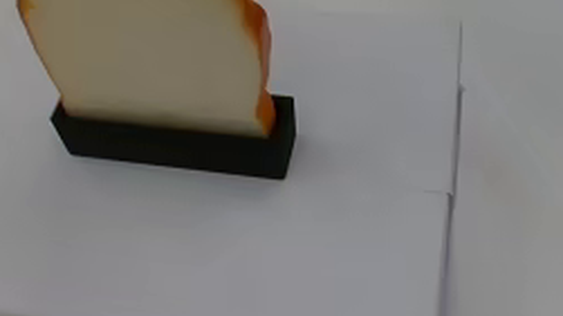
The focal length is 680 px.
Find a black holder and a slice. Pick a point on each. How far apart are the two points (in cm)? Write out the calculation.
Black holder: at (189, 149), depth ≈ 34.0 cm
Slice: at (149, 30), depth ≈ 28.5 cm
Gap across the image ≈ 4.8 cm
Depth gap = 34.0 - 28.5 = 5.5 cm
Straight-line distance = √(gap across the image² + depth gap²) = √(4.8² + 5.5²) = 7.3 cm
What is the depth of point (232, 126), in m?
0.327
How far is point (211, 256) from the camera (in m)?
0.324
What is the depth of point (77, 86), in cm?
32.5
